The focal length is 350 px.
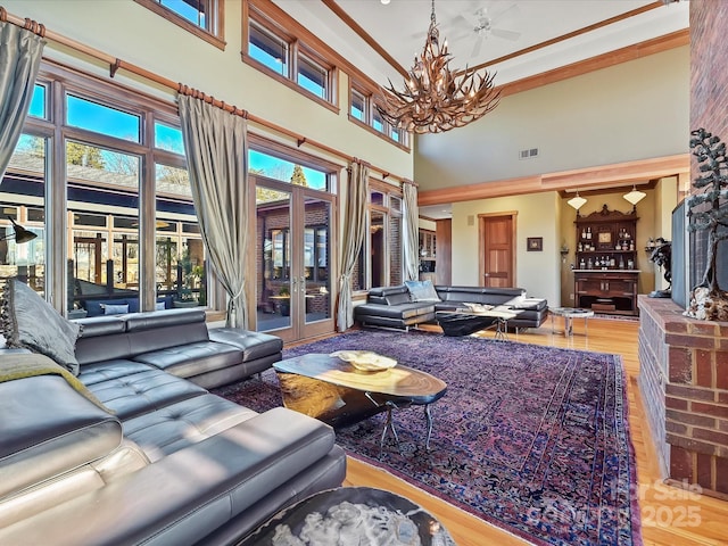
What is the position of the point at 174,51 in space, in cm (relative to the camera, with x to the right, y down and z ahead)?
(-208, -243, 384)

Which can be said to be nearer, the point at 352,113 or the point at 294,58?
the point at 294,58

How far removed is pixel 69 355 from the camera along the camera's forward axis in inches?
89.2

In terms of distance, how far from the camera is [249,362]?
320 cm

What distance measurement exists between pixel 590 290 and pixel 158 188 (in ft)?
29.6

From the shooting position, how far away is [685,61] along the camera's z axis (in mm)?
5930

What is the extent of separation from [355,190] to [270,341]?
3.72 m

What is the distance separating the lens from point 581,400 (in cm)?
293

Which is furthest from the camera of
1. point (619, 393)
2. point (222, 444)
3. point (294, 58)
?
point (294, 58)

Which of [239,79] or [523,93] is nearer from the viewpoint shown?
[239,79]

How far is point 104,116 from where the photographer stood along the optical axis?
339 cm

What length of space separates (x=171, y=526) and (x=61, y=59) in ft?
13.1

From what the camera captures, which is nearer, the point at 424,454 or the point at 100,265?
the point at 424,454

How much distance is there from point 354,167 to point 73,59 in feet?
13.3

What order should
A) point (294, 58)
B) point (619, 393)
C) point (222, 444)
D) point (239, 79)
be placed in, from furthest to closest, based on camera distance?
point (294, 58) → point (239, 79) → point (619, 393) → point (222, 444)

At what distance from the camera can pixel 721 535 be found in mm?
1497

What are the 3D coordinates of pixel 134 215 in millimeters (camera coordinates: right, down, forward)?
(-2390, -599, 3652)

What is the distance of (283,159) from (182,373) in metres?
3.55

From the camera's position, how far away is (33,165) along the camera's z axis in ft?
9.88

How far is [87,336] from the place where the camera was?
2689 mm

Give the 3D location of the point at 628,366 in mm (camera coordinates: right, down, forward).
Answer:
(2964, 1052, 3926)

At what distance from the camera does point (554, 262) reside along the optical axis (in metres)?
8.12

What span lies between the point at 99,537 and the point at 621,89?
28.8 feet
